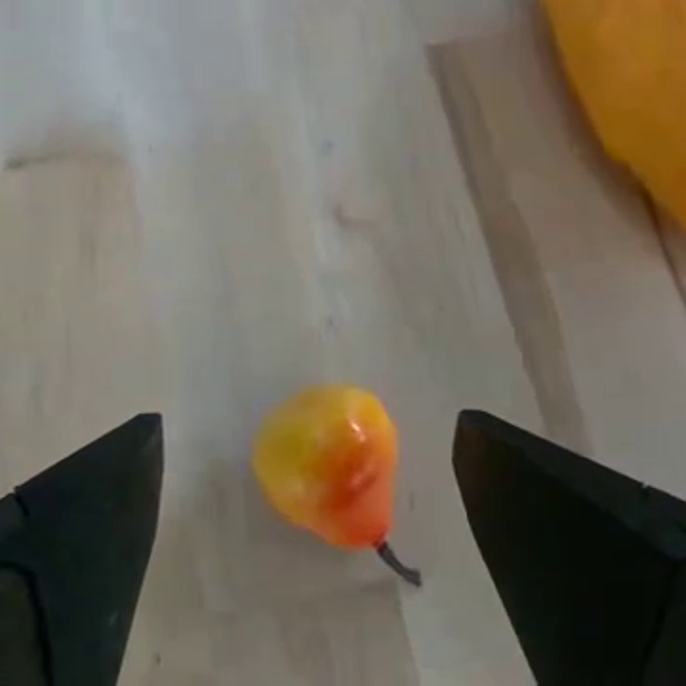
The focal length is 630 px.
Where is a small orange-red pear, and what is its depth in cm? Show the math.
Position in the image: (328, 467)
Edge pixels: (270, 502), (392, 483)
Span in the image = √((392 - 270)² + (502 - 483)²) = 123 px
Physical span ≈ 2.5 cm
Depth = focal length × physical span / span in the image = 630 × 2.5 / 123 = 12.8 cm
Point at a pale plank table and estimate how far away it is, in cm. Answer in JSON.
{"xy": [2, 227], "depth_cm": 16.5}
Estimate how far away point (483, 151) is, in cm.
16.6
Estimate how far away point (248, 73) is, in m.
0.174
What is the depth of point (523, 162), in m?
0.165
